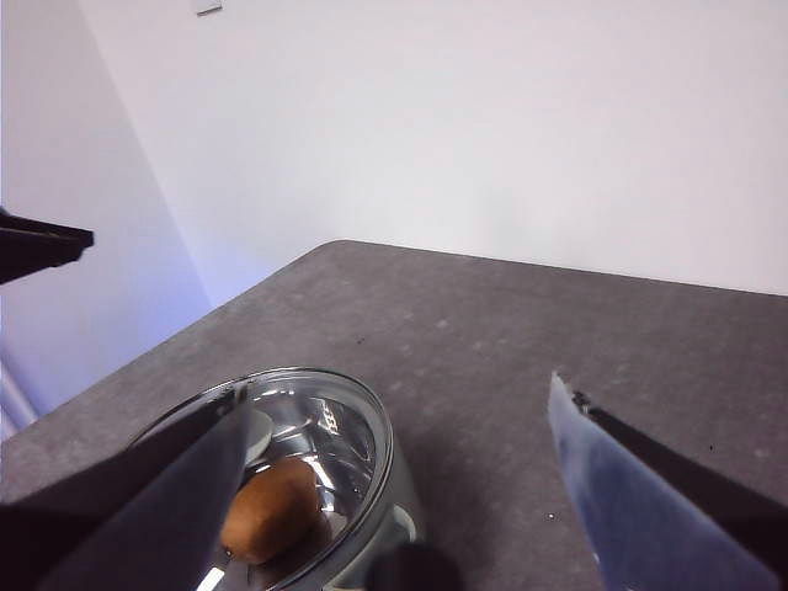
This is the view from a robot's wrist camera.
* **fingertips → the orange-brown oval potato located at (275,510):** 34.6 centimeters
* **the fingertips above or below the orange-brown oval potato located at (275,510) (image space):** above
